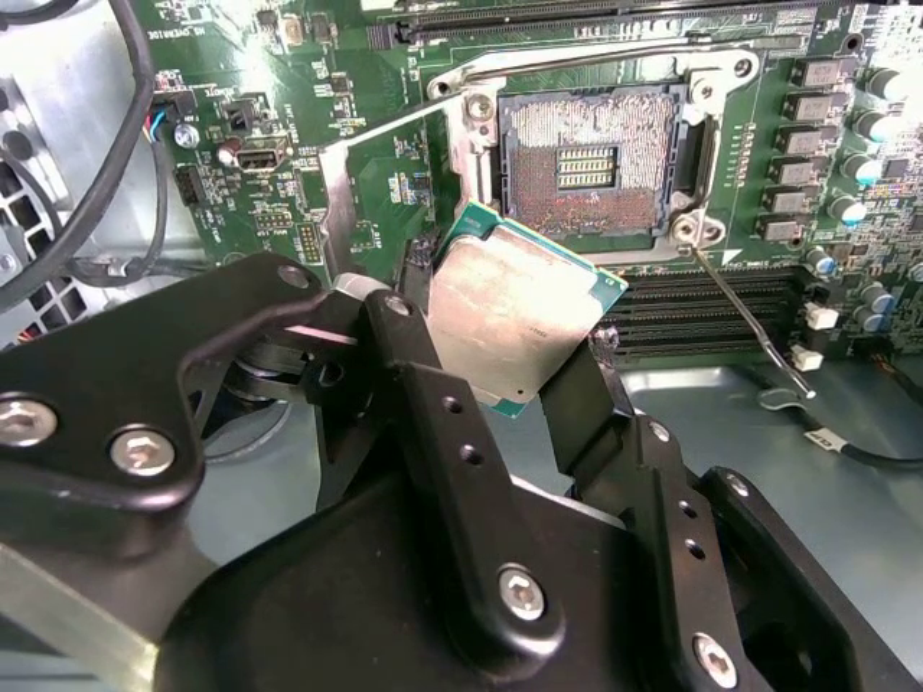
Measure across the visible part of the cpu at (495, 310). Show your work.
Real size ≈ 4.2 cm
Edge pixels: (431, 276), (573, 351)
Apparent size = √((573 − 431)² + (351 − 276)²) = 161 px
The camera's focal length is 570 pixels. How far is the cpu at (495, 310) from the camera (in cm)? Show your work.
Distance = focal length × real size ÷ apparent size = 570 × 4.2 ÷ 161 = 14.9 cm
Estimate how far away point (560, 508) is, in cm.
8.8
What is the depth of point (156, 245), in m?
0.214
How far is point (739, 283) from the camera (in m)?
0.220
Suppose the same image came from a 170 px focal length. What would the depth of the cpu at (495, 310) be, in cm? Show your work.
Distance = focal length × real size ÷ apparent size = 170 × 4.2 ÷ 161 = 4.4 cm
